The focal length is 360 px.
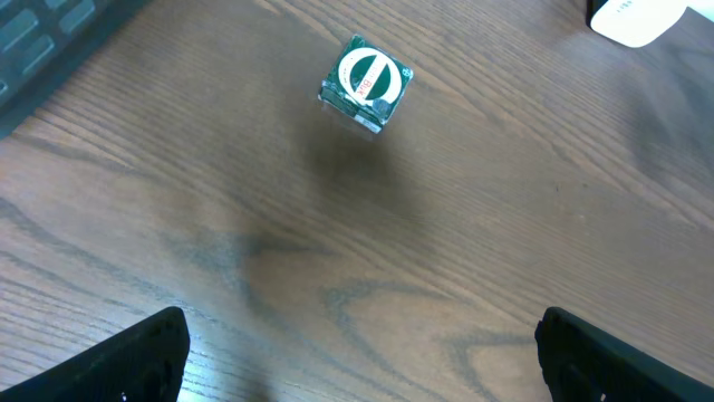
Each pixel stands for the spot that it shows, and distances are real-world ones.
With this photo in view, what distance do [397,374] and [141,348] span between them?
23.7 centimetres

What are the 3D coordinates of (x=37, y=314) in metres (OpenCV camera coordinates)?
(-0.200, 0.070, 0.222)

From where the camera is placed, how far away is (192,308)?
0.815 feet

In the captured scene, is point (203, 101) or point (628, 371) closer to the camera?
point (628, 371)

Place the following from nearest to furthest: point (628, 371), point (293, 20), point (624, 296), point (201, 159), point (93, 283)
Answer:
point (628, 371)
point (93, 283)
point (201, 159)
point (293, 20)
point (624, 296)

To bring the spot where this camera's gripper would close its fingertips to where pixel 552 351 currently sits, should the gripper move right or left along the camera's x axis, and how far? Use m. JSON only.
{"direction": "right", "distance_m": 0.048}

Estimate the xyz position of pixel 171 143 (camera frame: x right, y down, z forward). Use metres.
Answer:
(-0.141, -0.044, 0.270)

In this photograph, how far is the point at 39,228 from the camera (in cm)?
23.3

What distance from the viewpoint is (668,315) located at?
0.38 m

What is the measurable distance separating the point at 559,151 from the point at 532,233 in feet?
0.34

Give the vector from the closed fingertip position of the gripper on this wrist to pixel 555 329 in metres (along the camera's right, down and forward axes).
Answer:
(0.048, -0.003, -0.009)

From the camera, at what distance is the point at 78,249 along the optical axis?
0.24 meters

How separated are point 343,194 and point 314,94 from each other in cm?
9.2

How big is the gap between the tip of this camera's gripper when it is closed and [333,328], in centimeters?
18.9

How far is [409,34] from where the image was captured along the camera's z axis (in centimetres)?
36.3

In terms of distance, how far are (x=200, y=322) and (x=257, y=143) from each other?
13.9 cm

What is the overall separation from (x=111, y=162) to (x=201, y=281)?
0.350 ft

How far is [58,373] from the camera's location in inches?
2.50

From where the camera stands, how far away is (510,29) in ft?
1.33

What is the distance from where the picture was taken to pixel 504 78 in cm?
38.6

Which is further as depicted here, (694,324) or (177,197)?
(694,324)

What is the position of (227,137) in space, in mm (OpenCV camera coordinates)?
(-104, -50, 284)

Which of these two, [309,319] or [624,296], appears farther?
[624,296]

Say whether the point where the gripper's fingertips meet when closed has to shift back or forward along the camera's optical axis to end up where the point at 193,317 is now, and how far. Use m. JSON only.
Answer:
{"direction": "forward", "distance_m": 0.152}

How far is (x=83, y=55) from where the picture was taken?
0.850ft

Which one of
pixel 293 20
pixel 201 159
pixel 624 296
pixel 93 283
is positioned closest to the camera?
pixel 93 283

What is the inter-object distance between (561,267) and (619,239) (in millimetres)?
89
